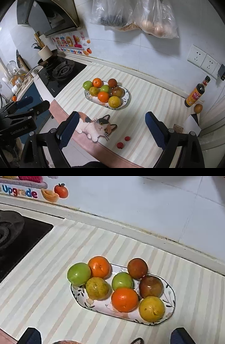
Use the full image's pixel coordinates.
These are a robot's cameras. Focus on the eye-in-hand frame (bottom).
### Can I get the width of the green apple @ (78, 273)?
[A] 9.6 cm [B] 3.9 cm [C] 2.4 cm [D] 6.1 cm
[D]

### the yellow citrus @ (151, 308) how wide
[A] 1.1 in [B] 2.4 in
[B]

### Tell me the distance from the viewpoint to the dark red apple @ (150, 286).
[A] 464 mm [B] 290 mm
[A]

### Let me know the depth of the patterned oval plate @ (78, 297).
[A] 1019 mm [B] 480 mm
[B]

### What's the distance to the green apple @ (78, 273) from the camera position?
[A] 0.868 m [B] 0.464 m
[B]

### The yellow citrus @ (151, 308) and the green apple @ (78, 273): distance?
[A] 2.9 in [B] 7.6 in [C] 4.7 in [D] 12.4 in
[B]

